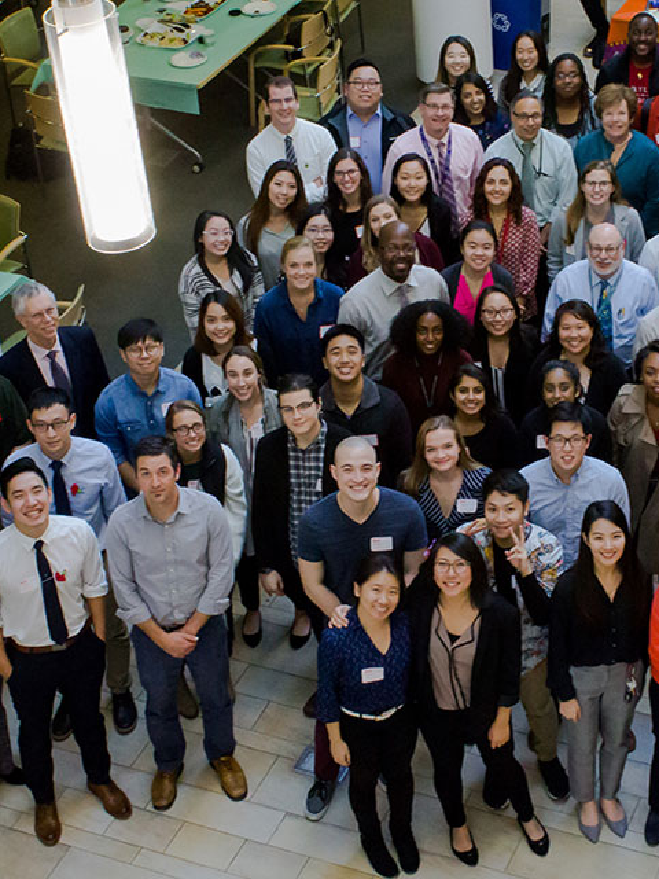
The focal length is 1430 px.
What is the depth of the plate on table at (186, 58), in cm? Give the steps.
Opposite edges: (169, 59), (207, 59)
Real span ≈ 27.0 cm
Apparent span = 207 − 169 = 38 px
Depth = focal length × real span ÷ apparent span = 1430 × 27.0 ÷ 38 = 1016.1 cm
